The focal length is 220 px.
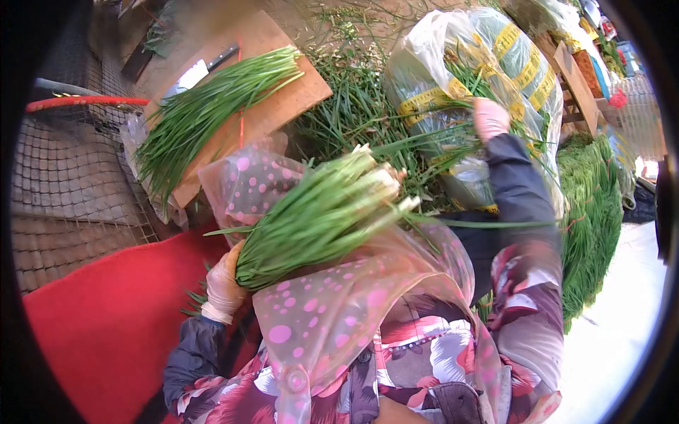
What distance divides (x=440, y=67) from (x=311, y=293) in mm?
469

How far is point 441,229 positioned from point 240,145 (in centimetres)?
49.5

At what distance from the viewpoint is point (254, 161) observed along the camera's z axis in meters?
0.330

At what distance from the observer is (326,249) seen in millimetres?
272

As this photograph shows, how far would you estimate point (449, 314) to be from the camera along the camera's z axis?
0.190 m

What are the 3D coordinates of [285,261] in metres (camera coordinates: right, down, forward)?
(-0.075, 0.068, 0.278)

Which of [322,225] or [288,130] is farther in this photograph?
[288,130]

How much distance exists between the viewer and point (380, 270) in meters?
0.264

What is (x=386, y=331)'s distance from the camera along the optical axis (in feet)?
0.591

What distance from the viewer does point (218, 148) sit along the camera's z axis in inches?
16.48

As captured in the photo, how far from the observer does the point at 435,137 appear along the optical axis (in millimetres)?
449

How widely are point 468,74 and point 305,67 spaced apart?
1.305 ft

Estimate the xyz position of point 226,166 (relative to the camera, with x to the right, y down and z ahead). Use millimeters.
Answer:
(-194, -74, 325)

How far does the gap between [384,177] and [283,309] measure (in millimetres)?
195

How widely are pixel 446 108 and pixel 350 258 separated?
397 millimetres

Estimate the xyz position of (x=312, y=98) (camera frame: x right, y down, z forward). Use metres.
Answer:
(-0.062, -0.239, 0.416)

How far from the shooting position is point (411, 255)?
34.3cm

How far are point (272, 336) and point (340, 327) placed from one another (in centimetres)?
6.8

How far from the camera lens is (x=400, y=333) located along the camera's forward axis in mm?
178
